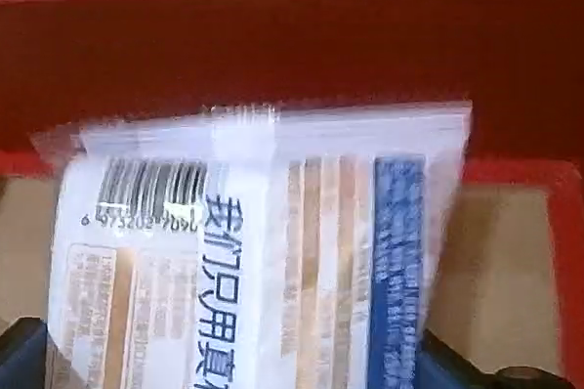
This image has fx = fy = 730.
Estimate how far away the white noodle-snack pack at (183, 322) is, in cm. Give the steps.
Real size ≈ 7.1 cm
Opposite edges: (48, 310), (416, 345)
Size in the image = √((416 − 48)² + (345 − 310)²) = 370 px
Distance from the camera = focal length × real size ÷ size in the image = 730 × 7.1 ÷ 370 = 14.0 cm
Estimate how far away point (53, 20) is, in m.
0.184
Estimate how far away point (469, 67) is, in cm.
17.4
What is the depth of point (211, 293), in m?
0.136
